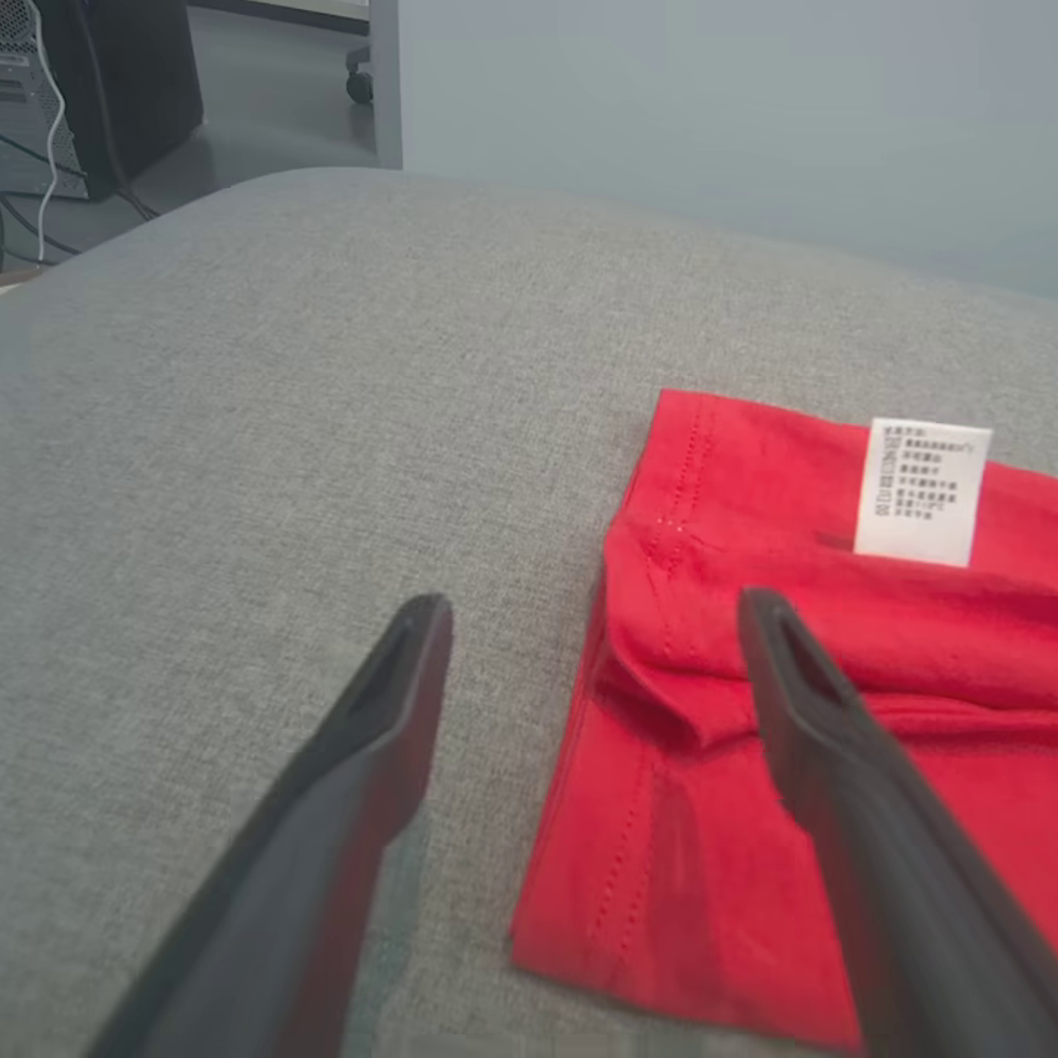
[request] What's the actual width across the white care label?
[reply] 0.027 metres.
[request] How far away from the viewer does the white care label sit?
[reply] 0.170 metres.
